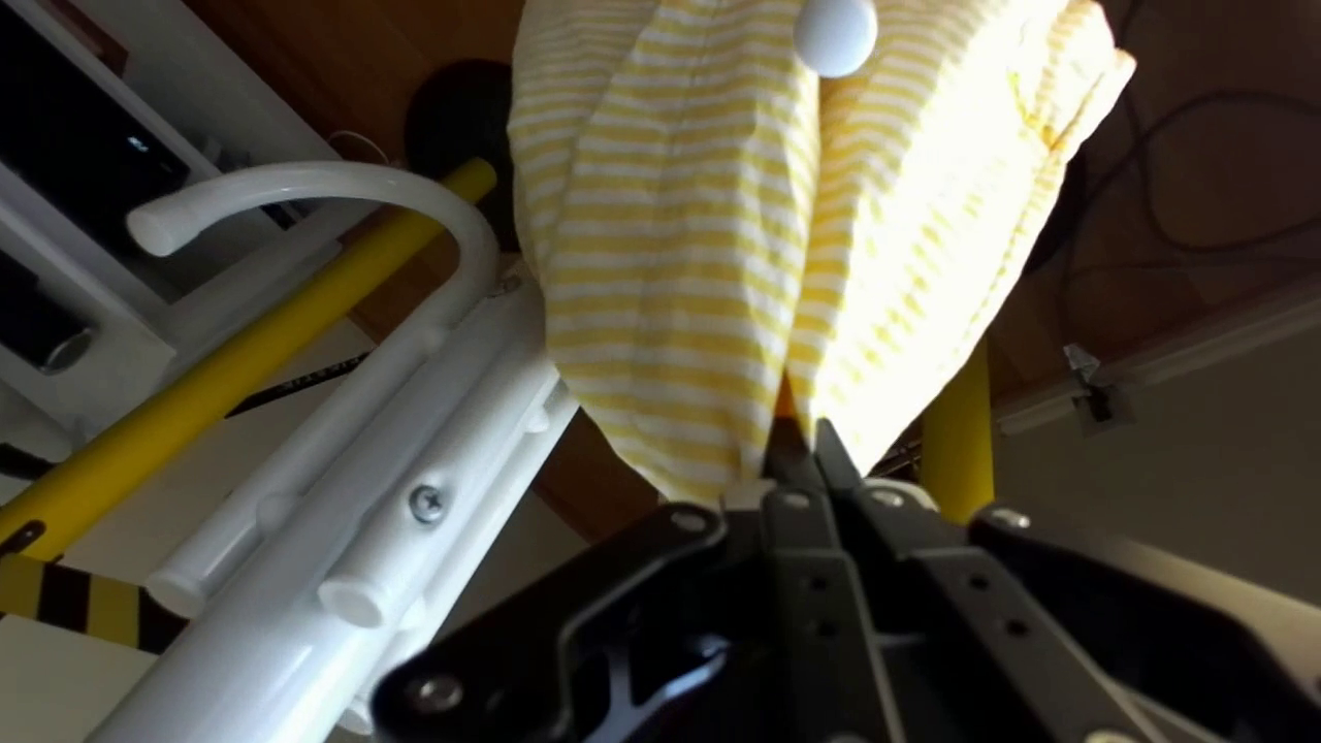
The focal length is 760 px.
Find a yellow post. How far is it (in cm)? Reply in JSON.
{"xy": [956, 419], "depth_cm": 71.5}
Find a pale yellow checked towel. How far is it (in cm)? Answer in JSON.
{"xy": [781, 218], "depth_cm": 16.7}
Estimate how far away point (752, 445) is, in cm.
15.6
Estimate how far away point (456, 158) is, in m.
1.39
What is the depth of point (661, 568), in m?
0.11
